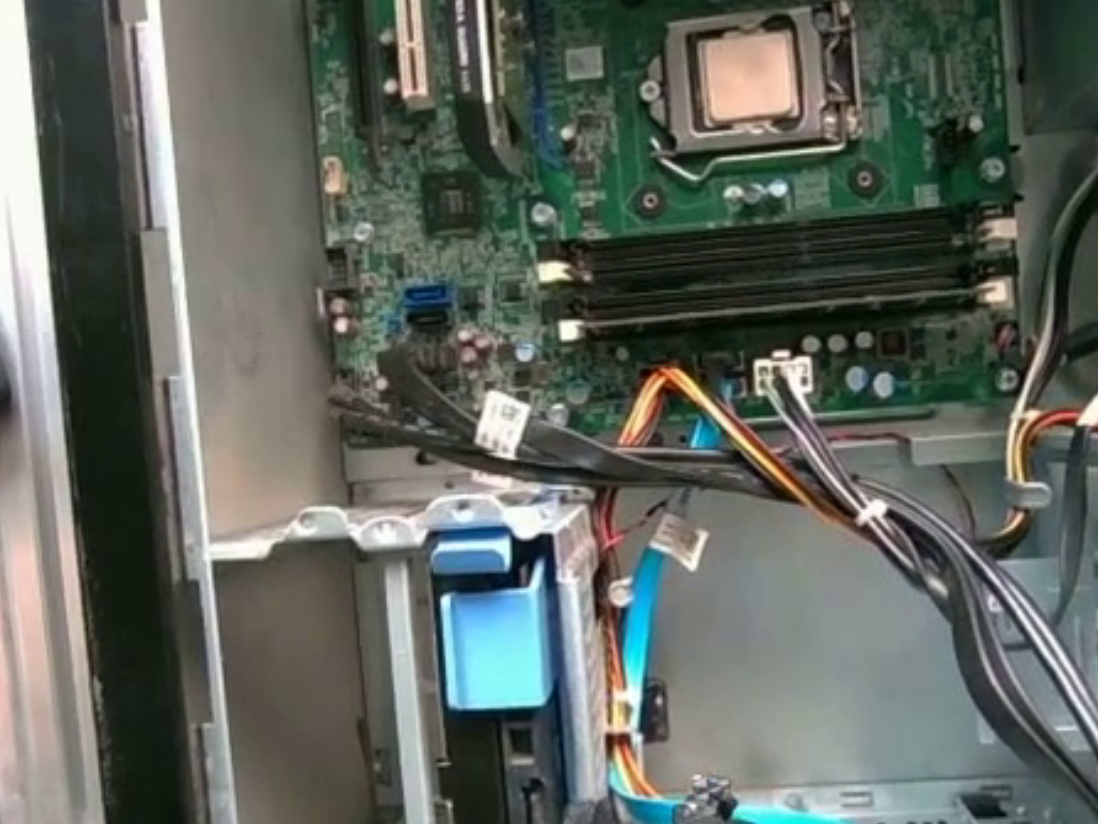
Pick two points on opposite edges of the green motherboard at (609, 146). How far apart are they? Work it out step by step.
Actual size ≈ 24.3 cm
Opposite edges: (321, 146), (1008, 146)
Size in pixels = 1008 - 321 = 687 px
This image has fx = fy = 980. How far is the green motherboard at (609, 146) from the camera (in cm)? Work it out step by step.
Depth = focal length × actual size / size in pixels = 980 × 24.3 / 687 = 34.7 cm
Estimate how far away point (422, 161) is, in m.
0.35
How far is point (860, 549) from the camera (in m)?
0.36
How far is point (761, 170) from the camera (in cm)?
34.1
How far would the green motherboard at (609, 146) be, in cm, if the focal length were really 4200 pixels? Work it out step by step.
Depth = focal length × actual size / size in pixels = 4200 × 24.3 / 687 = 148.6 cm
